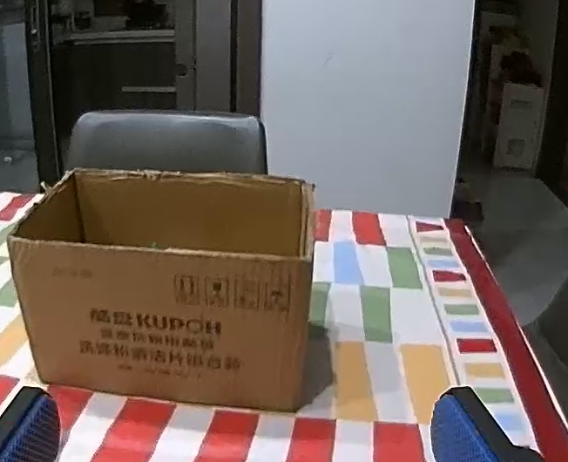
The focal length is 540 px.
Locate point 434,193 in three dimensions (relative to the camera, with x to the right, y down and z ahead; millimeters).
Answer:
(466, -115, 1621)

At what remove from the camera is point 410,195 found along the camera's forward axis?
1.630 m

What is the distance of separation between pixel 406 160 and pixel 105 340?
131.6cm

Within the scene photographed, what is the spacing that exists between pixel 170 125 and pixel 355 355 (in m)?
0.607

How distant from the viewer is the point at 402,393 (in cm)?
46.2

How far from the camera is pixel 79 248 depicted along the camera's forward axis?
1.212 ft

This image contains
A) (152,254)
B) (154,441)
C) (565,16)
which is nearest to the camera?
(152,254)

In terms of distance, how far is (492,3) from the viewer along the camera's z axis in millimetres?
3598

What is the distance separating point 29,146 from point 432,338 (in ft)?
5.692

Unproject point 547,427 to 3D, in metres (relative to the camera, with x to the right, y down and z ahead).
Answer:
(0.237, 0.172, 0.415)

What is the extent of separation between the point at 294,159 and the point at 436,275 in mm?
999

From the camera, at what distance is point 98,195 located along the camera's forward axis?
51.0cm

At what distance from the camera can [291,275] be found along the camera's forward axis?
369 mm

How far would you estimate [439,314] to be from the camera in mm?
582

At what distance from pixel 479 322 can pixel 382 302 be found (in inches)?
4.45

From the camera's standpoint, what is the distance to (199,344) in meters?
0.403

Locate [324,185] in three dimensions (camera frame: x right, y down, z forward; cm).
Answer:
(12.4, -13.9, 163.9)

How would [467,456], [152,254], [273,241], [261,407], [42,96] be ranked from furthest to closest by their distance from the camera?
[42,96] > [273,241] > [261,407] > [152,254] > [467,456]

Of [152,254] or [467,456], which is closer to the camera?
[467,456]

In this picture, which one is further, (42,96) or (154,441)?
(42,96)

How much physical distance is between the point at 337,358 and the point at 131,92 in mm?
3433

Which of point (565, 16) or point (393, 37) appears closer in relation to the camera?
point (393, 37)

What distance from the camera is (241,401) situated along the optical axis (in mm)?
432
